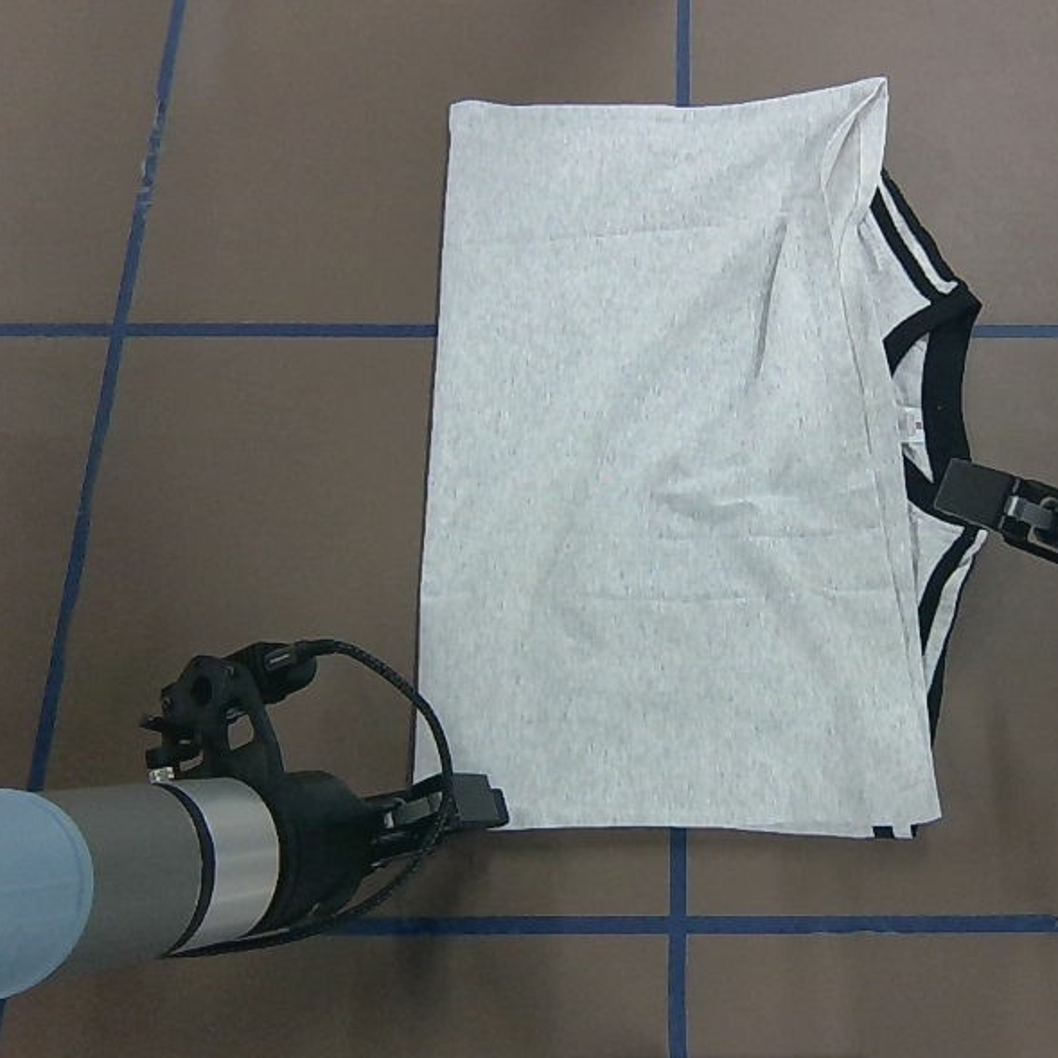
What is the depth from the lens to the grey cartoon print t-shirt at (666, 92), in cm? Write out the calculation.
Edges: (449, 105), (882, 78)
Physical size ≈ 32.4 cm
Apparent size = √((882 − 449)² + (105 − 78)²) = 434 px
Focal length ≈ 1260 px
Distance = focal length × physical size / apparent size = 1260 × 32.4 / 434 = 94.1 cm
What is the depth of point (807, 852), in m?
0.77
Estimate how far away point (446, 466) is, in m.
0.85
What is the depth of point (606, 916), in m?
0.76
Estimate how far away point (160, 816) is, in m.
0.53
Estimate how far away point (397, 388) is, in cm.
88.5
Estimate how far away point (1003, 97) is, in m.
0.97
